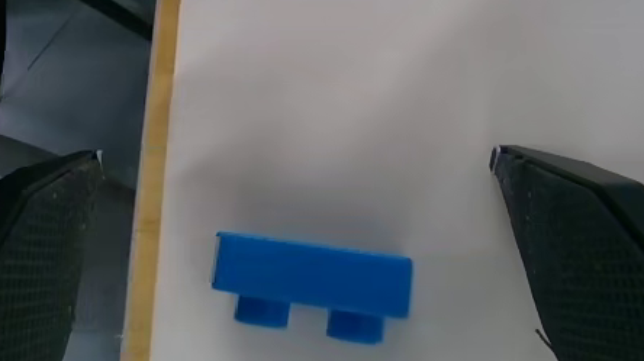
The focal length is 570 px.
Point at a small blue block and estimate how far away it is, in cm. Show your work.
Pixel: (274, 273)
Opposite edges: (213, 276), (409, 303)
Size in pixels = √((409 − 213)² + (303 − 276)²) = 198 px
Actual size ≈ 3.0 cm
Depth = focal length × actual size / size in pixels = 570 × 3.0 / 198 = 8.6 cm
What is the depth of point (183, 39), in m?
0.121
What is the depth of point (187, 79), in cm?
11.9
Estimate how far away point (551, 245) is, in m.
0.084
